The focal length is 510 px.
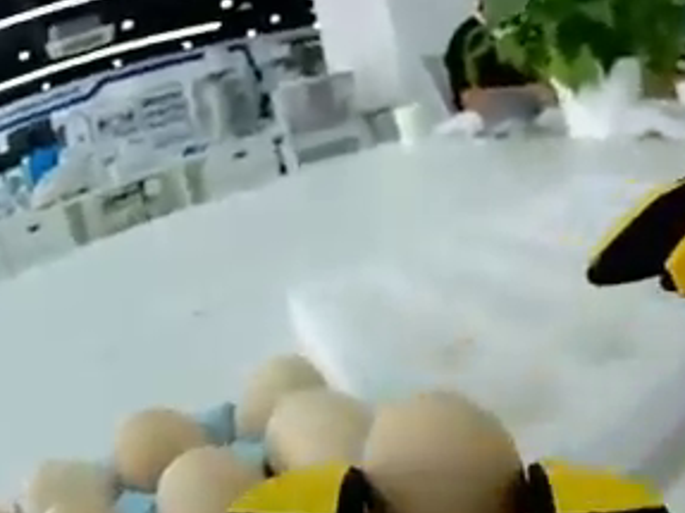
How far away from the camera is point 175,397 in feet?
1.004

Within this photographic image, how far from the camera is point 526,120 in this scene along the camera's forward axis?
3.049 ft

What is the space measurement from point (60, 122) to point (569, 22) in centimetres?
704.3

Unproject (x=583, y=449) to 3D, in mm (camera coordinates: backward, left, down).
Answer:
(-140, -74, 64)

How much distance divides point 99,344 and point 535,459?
15.71 inches

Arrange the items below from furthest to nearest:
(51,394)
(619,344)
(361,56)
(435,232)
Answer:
1. (361,56)
2. (435,232)
3. (51,394)
4. (619,344)

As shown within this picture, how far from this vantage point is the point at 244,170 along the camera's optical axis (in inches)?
108.80

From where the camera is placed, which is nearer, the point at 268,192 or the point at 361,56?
the point at 268,192

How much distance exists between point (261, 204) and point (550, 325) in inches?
26.72

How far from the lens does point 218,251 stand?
0.612 m

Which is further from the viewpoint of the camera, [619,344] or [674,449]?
[619,344]

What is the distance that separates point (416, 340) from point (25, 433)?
11.33 inches

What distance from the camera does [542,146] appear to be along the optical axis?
754 millimetres

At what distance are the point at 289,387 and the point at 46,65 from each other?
7.189 m

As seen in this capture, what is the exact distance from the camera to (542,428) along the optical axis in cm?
15.5

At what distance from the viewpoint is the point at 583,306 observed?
0.728ft

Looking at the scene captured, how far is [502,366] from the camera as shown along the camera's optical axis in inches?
7.79

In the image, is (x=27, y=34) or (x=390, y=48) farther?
(x=27, y=34)

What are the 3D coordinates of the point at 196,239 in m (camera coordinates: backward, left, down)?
(-0.704, 0.209, -0.022)

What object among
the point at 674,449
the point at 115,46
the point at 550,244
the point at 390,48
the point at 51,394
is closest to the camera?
the point at 674,449

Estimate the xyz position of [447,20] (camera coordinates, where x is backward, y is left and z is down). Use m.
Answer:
(-3.220, -0.692, -1.656)

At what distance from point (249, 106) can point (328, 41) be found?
0.929 m

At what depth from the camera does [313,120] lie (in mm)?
3060
